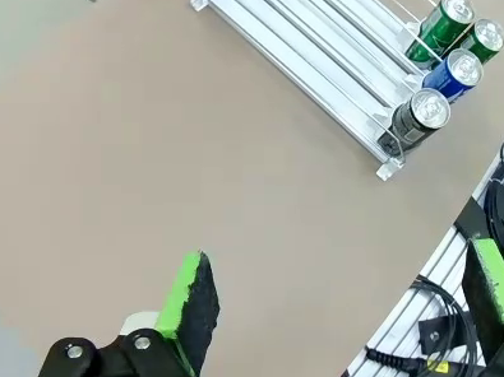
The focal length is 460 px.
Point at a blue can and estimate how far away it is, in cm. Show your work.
Location: (459, 73)
Edge pixels: (440, 91), (475, 56)
Apparent size = √((475 - 440)² + (91 - 56)²) = 49 px
Real size ≈ 6.3 cm
Depth = focal length · real size / apparent size = 460 · 6.3 / 49 = 59.1 cm
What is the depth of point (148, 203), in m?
0.542
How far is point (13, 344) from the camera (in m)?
1.130
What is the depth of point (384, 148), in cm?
63.0
